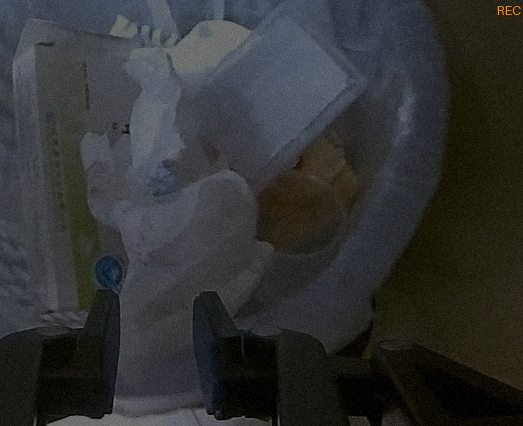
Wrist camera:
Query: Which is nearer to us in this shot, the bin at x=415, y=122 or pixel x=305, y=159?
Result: The bin at x=415, y=122.
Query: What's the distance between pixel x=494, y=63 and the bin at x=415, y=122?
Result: 50 millimeters.
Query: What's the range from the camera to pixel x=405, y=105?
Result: 221 millimeters.
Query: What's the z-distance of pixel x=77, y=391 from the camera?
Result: 92 millimeters.
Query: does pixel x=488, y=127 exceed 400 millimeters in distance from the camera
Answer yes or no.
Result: No.
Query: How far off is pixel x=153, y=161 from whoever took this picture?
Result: 231 millimeters.
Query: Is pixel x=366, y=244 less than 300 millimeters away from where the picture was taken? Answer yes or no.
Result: Yes.
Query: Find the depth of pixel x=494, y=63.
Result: 227 millimeters.
